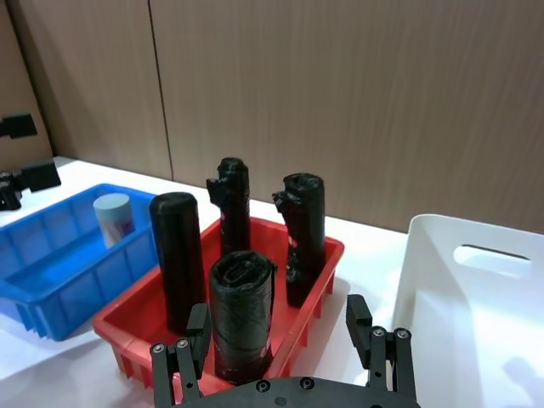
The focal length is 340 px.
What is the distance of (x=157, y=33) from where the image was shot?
0.613 metres

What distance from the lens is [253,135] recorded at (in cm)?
62.2

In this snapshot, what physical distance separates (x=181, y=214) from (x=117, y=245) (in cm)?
15.2

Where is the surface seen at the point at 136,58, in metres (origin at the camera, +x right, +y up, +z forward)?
(-0.263, 0.288, 0.653)

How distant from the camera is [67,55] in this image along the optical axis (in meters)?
0.719

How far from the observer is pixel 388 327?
0.392 m

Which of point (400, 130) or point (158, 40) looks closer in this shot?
point (400, 130)

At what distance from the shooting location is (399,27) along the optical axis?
45.5 centimetres

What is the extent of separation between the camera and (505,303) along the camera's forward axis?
0.396 m

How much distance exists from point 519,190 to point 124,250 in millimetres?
552

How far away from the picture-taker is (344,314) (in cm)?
41.0

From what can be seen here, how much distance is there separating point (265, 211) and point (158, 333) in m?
0.325

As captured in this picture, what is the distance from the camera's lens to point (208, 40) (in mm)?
579

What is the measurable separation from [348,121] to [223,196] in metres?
0.254

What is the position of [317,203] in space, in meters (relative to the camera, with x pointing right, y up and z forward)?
(0.050, 0.001, 0.355)

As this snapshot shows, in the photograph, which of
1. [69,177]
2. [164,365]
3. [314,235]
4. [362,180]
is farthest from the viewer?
[69,177]

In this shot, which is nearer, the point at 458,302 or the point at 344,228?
the point at 458,302

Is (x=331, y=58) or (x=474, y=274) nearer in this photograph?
(x=474, y=274)

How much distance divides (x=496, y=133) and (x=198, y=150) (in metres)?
0.515

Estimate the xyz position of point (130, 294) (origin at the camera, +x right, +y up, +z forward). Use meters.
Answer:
(-0.141, -0.091, 0.335)

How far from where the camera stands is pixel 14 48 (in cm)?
73.5

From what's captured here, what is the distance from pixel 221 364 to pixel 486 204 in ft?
1.504

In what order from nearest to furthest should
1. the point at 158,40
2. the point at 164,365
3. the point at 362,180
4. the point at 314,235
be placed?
the point at 164,365 → the point at 314,235 → the point at 362,180 → the point at 158,40
